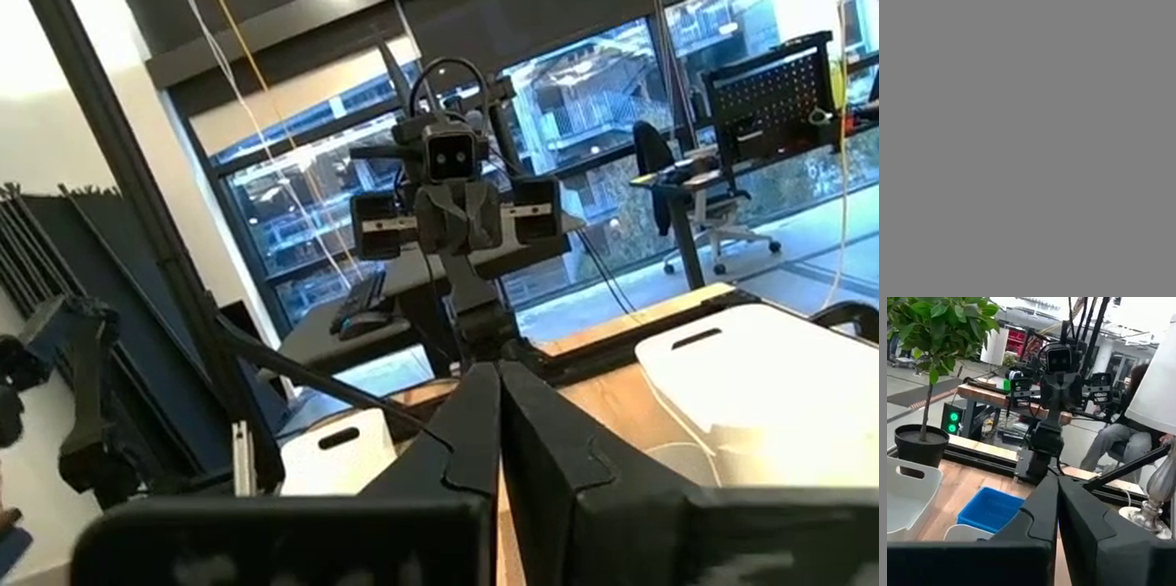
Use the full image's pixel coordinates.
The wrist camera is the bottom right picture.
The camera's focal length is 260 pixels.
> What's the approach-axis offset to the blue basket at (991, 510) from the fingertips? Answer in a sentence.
Measured along the approach axis, the fingertips are short of the blue basket at (991, 510) by 13.5 inches.
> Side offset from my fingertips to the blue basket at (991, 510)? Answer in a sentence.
I need to move sideways to line up with the blue basket at (991, 510), and the move is 3.9 inches to the left.
